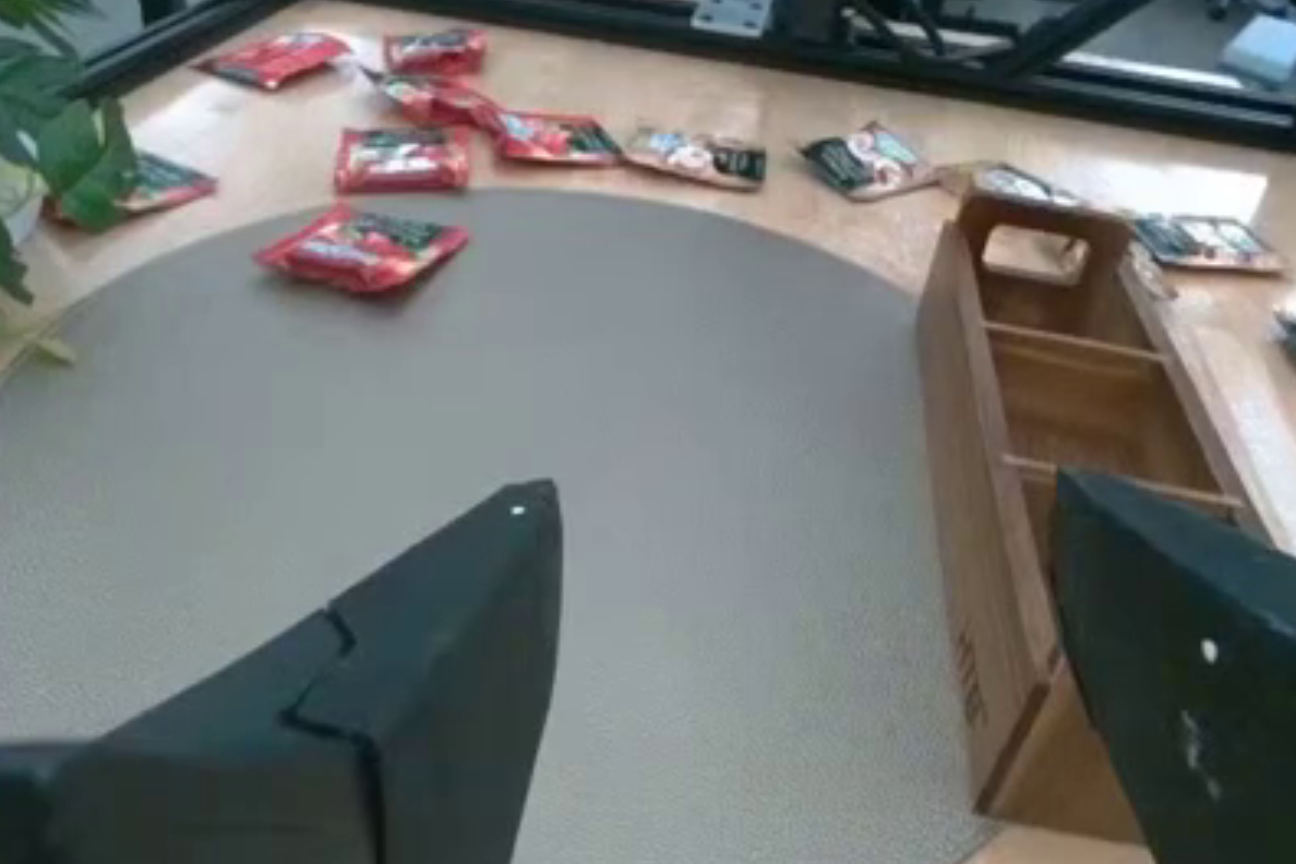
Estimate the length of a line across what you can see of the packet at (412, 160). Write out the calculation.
Physical size ≈ 6.2 cm
Edges: (338, 160), (466, 160)
Size in the image = 466 − 338 = 128 px
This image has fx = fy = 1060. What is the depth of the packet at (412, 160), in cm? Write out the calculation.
Depth = focal length × physical size / size in the image = 1060 × 6.2 / 128 = 51.3 cm
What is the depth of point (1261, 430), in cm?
42.4
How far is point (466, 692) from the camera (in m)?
0.074
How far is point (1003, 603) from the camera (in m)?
0.267
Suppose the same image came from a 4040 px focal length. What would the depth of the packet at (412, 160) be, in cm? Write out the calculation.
Depth = focal length × physical size / size in the image = 4040 × 6.2 / 128 = 195.7 cm
